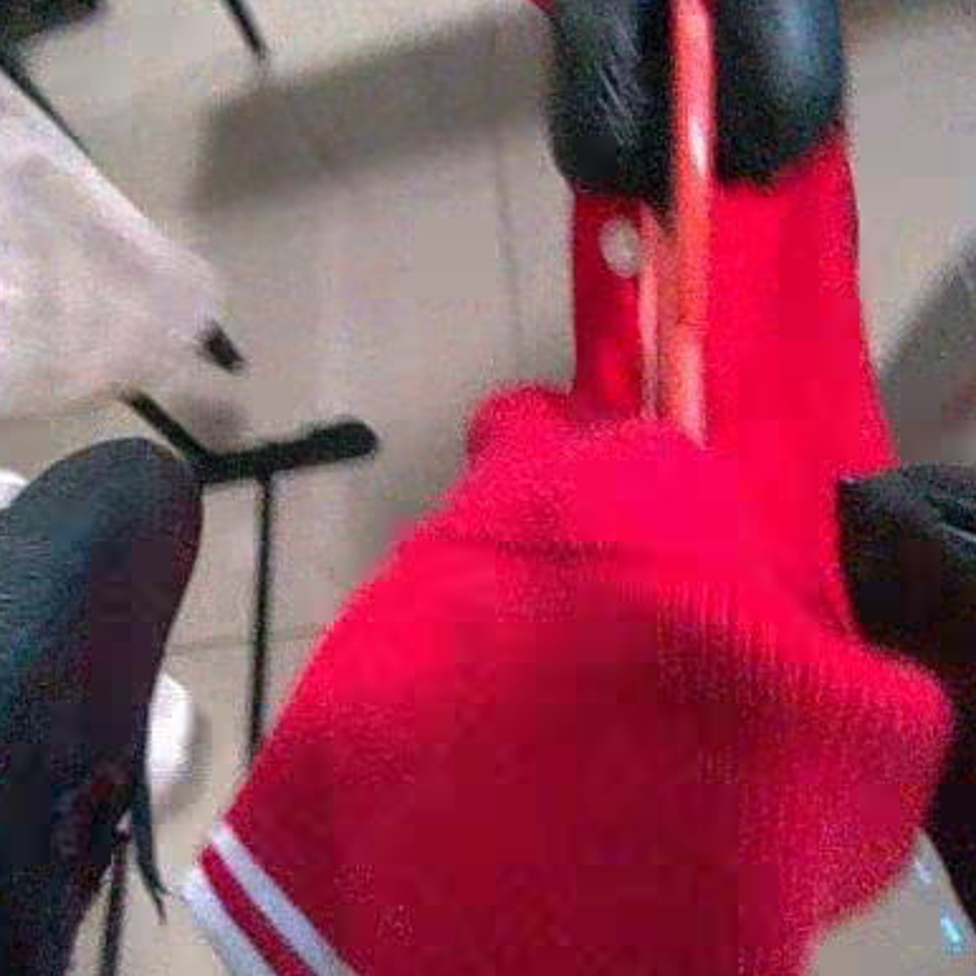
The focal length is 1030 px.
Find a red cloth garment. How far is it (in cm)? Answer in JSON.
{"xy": [592, 759], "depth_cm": 7.9}
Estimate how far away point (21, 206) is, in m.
0.715
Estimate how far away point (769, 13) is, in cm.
10.4
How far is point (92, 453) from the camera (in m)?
0.095
